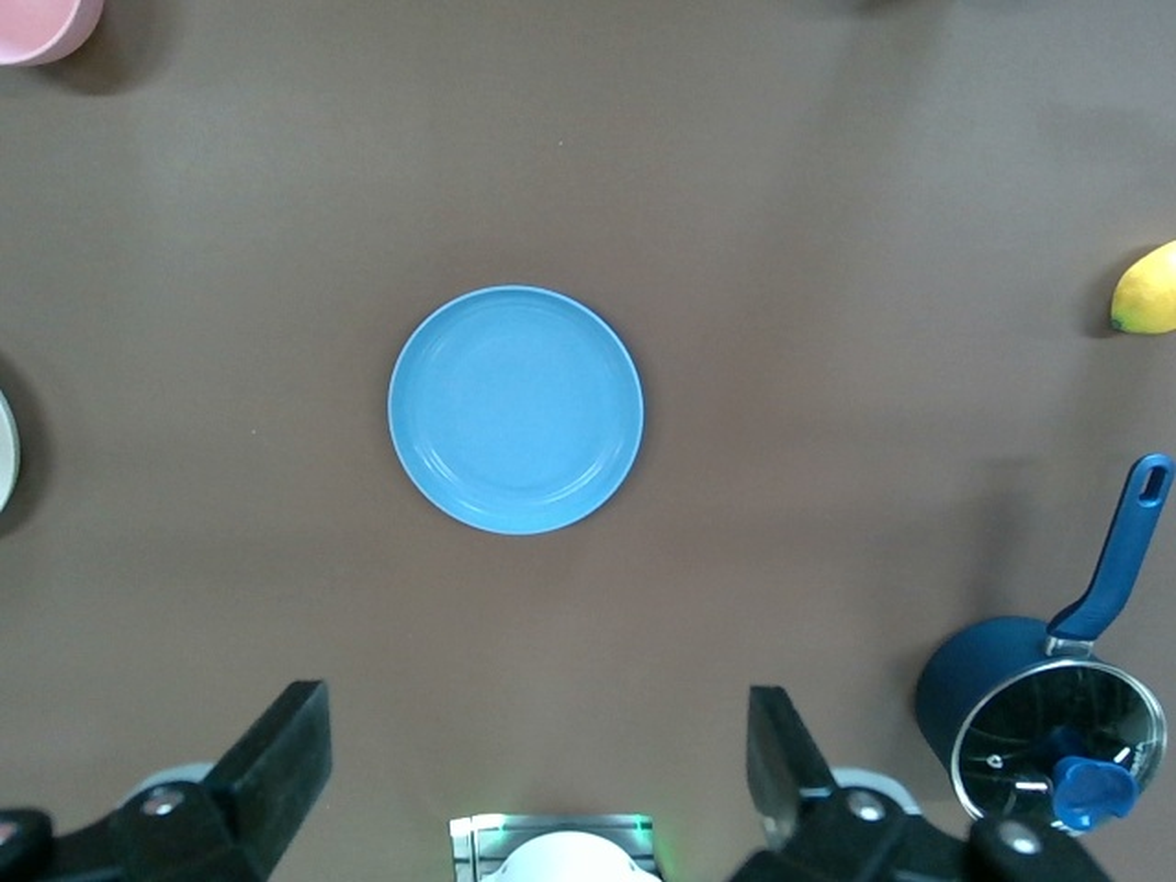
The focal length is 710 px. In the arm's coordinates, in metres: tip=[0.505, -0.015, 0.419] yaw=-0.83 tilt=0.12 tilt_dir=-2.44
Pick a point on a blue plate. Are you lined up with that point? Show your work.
Blue plate: pixel (517, 412)
Going straight down, the gripper lands at: (576, 396)
Gap right in the picture ≈ -0.048 m
Gap up in the picture ≈ -0.013 m
Picture right, in the arm's axes = (cos(yaw), sin(yaw)) = (cos(-0.83), sin(-0.83)) = (0.675, -0.738)
Picture up, in the arm's axes = (-sin(yaw), cos(yaw)) = (0.738, 0.675)
Move = gap right · picture right + gap up · picture up = -0.048 · (0.675, -0.738) + (-0.013) · (0.738, 0.675) = (-0.042, 0.027) m
New position = tip + move = (0.505, -0.015) + (-0.042, 0.027) = (0.463, 0.012) m
Distance to move = √((-0.042)² + 0.027²) = 0.050 m
Lined up (within 0.02 m)? 0.050 ≥ 0.02, so no
